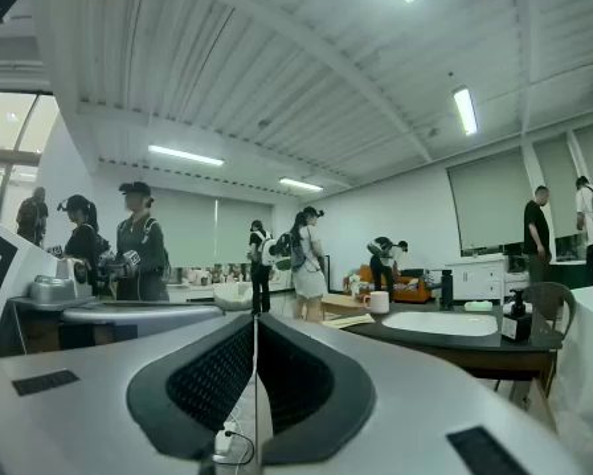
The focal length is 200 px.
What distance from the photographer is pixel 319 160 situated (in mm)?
3869

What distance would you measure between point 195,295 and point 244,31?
4454 mm

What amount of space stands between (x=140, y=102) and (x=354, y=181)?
15.167 ft

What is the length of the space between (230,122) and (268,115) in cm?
53.8

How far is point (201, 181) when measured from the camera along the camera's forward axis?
4.27 metres

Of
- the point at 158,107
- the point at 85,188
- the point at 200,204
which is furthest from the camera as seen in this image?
the point at 200,204

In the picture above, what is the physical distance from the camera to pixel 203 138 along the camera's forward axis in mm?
2482

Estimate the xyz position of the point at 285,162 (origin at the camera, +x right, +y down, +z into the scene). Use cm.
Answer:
(-17.9, -138.6, 352.1)

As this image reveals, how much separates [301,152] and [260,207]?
7.837 ft

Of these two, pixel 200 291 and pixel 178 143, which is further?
pixel 200 291

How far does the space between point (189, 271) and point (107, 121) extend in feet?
11.30

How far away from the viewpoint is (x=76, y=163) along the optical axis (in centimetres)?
190.9

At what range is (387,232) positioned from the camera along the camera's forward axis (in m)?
4.41

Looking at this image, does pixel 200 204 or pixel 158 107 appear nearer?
pixel 158 107

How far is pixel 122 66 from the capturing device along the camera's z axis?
1.08 metres

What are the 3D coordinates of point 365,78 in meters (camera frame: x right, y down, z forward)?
(0.837, -1.686, 1.797)

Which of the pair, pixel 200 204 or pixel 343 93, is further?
pixel 200 204

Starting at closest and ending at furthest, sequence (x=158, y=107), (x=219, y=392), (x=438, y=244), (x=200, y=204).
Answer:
(x=219, y=392), (x=158, y=107), (x=438, y=244), (x=200, y=204)

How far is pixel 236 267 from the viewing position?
16.229 feet

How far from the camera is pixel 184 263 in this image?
4.06m

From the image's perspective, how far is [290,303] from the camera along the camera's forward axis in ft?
14.16

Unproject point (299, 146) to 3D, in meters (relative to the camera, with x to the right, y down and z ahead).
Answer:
(0.096, -1.567, 3.256)

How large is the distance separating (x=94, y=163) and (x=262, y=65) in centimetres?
362.7
